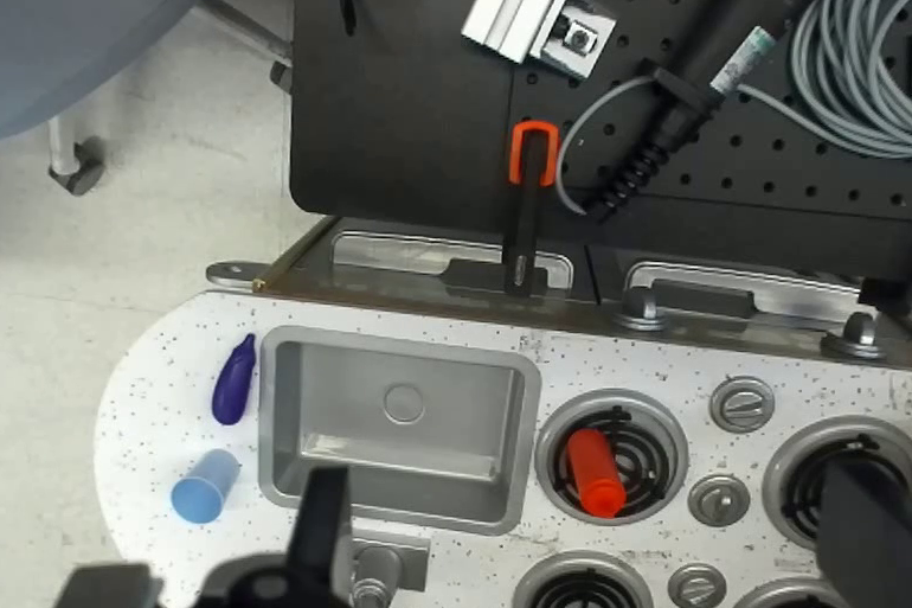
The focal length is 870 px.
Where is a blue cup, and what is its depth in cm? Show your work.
Pixel: (201, 490)
Endpoints: (181, 516), (236, 459)
Size in the image = sqrt((236 - 181)**2 + (516 - 459)**2) = 79 px
Physical size ~ 7.4 cm
Distance = focal length * physical size / size in the image = 870 * 7.4 / 79 = 81.5 cm
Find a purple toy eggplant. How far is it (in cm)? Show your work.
Pixel: (233, 383)
Endpoints: (224, 424), (241, 341)
Size in the image = sqrt((241 - 224)**2 + (424 - 341)**2) = 85 px
Physical size ~ 7.7 cm
Distance = focal length * physical size / size in the image = 870 * 7.7 / 85 = 78.8 cm
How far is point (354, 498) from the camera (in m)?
0.84
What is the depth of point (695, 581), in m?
0.81
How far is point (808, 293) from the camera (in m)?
0.84
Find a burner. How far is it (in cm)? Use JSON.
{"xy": [580, 602], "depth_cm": 81.6}
